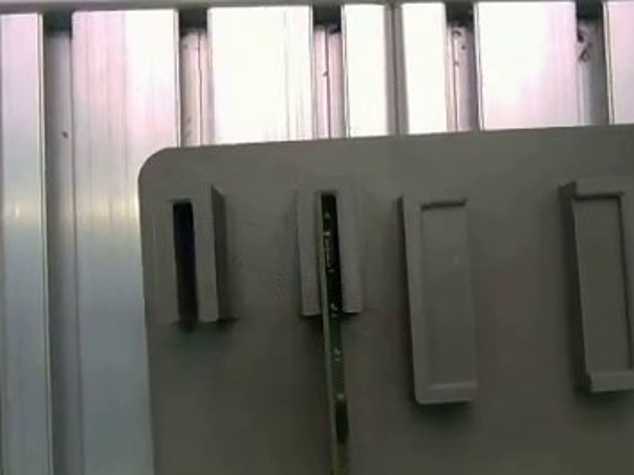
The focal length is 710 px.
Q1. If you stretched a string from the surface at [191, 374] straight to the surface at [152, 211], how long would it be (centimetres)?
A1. approx. 4.8cm

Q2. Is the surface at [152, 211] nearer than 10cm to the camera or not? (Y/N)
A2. N

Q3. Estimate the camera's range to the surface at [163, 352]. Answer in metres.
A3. approx. 0.199m

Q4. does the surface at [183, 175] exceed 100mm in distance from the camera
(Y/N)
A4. Y

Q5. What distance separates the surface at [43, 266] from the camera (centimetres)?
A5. approx. 20.8cm

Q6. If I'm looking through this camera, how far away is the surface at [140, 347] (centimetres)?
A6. approx. 20.5cm

